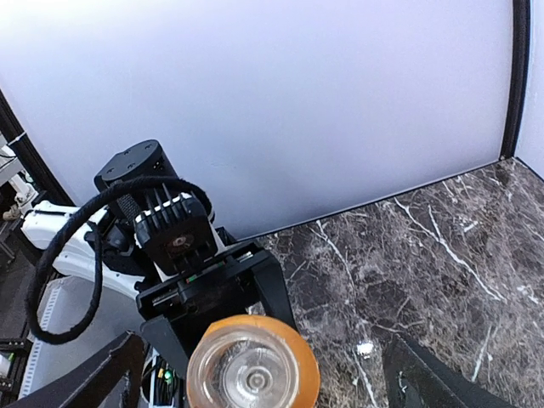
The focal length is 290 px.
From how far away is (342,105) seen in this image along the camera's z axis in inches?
18.21

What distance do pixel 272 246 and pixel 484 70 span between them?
56.5cm

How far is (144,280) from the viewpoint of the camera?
33.5cm

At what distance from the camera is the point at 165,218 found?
130mm

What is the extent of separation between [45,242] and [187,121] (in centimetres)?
29.2

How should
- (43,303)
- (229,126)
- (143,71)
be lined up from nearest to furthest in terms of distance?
(143,71) < (229,126) < (43,303)

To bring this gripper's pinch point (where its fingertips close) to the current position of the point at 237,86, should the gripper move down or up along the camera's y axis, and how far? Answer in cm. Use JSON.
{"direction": "up", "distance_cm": 23.6}

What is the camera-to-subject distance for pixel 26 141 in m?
0.418

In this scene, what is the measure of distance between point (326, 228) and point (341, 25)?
351mm

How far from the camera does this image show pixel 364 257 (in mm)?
456

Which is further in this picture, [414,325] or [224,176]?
[224,176]

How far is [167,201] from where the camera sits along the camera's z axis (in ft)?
0.465

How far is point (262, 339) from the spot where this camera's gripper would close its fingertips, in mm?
5

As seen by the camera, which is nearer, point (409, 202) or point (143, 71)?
point (143, 71)

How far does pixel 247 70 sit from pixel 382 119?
0.254 m

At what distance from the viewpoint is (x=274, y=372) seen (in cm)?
8.8

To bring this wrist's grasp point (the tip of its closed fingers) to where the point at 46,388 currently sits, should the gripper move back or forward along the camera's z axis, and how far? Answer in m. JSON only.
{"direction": "back", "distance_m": 0.044}

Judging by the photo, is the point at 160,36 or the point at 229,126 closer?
the point at 160,36

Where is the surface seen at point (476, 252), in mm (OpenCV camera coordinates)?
(349, 79, 387)

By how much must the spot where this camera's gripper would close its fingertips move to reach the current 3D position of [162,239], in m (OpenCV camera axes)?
(-0.049, -0.035, 0.040)

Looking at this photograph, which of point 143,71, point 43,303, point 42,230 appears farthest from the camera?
point 43,303

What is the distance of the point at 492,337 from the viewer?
0.283 metres

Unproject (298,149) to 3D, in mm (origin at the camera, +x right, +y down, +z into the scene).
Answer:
(61, -98, 506)

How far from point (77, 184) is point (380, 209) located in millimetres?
595

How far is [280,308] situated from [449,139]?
1.829 ft

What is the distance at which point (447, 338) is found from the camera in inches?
12.28

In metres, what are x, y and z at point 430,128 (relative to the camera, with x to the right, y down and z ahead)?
(0.332, -0.152, 0.503)
